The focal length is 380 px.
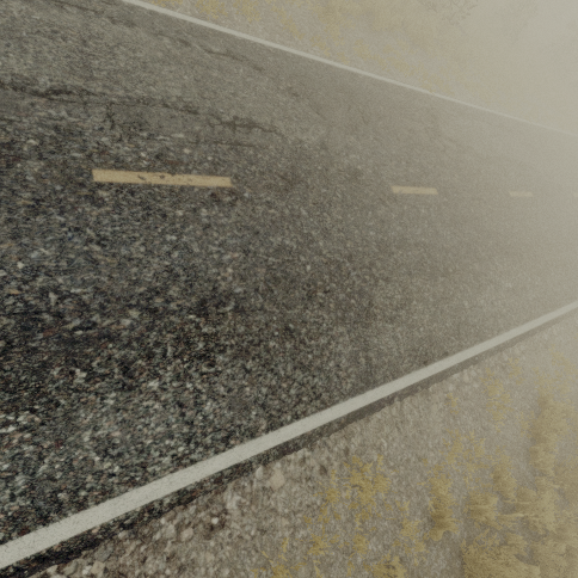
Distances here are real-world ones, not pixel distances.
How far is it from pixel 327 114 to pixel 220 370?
5.97m

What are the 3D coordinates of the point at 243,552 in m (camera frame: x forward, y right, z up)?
(4.49, -0.54, -2.89)

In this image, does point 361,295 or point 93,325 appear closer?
point 93,325

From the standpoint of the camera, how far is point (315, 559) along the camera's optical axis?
16.3 feet

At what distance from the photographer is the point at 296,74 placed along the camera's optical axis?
310 inches

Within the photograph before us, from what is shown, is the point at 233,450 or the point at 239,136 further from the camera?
the point at 239,136

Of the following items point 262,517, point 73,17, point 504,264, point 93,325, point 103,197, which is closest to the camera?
point 93,325

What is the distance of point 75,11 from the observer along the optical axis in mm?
5139

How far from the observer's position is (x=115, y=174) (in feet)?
15.2

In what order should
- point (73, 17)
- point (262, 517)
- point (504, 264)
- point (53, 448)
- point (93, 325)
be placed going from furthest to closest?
point (504, 264) > point (73, 17) > point (262, 517) > point (93, 325) > point (53, 448)

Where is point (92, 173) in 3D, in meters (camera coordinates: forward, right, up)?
(4.45, -2.45, 1.43)

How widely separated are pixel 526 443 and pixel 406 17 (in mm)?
13451

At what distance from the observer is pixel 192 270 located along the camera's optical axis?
4.88 m

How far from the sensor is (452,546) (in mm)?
6342

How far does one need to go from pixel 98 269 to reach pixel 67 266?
320 millimetres

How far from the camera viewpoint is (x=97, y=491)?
3.68 metres

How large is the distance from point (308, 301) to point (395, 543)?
346 centimetres

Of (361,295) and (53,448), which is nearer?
(53,448)

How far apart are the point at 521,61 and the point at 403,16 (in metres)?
11.2

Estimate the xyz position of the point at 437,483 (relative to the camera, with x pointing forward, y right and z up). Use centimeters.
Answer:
(643, 225, -296)

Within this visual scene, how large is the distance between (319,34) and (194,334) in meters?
8.89

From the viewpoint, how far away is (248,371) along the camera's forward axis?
16.3 feet

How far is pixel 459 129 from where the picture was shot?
11.8m
